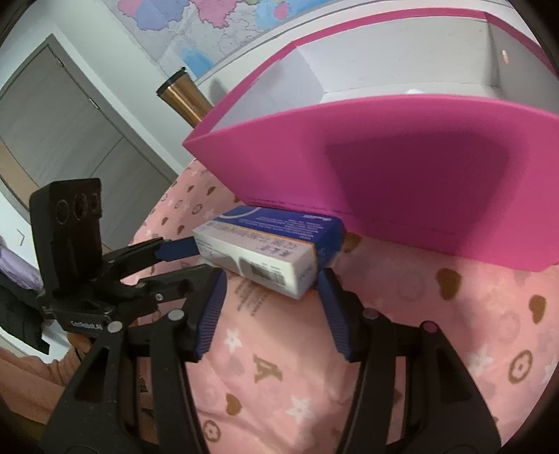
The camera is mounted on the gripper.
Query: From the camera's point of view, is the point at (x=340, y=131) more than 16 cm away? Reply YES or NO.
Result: NO
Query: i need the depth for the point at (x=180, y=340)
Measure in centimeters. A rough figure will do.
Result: 7 cm
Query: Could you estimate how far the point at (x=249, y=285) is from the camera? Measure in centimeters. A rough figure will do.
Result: 14 cm
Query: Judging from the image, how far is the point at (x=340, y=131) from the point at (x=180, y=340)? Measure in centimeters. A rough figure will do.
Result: 10 cm
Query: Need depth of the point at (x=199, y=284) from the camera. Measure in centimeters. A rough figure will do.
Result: 12 cm
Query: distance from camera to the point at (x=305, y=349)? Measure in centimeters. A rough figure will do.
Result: 11 cm
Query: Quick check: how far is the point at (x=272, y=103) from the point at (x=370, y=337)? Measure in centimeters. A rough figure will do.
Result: 25 cm
